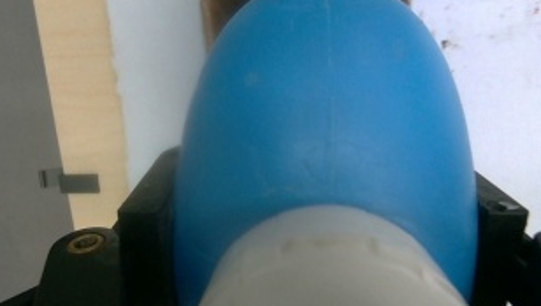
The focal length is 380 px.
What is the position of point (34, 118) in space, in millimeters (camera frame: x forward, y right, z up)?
(999, -634, 92)

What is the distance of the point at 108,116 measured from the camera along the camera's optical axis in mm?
378

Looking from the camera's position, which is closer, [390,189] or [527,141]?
[390,189]

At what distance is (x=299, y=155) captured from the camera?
0.221 ft

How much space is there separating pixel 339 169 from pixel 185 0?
325mm

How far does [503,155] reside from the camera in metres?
0.351

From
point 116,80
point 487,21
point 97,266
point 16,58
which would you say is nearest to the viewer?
point 97,266

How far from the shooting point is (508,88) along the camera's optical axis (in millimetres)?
339

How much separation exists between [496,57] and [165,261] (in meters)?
0.356

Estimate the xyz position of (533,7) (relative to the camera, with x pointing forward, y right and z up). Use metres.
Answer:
(0.325, 0.225, 0.125)

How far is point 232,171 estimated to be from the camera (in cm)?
7.0

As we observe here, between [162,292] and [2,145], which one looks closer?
[162,292]

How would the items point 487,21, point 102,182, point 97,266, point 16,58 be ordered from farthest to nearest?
point 16,58, point 102,182, point 487,21, point 97,266

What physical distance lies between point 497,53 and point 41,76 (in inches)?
40.67

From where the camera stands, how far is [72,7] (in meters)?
0.358

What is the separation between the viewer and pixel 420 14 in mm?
331

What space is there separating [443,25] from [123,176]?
33.8cm

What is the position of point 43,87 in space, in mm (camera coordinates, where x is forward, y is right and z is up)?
(980, -600, 174)

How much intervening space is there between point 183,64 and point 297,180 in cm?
31.3

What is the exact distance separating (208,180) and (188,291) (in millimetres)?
22

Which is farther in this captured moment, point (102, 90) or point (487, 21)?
point (102, 90)

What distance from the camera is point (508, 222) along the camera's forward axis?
75mm

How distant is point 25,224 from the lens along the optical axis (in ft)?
3.476
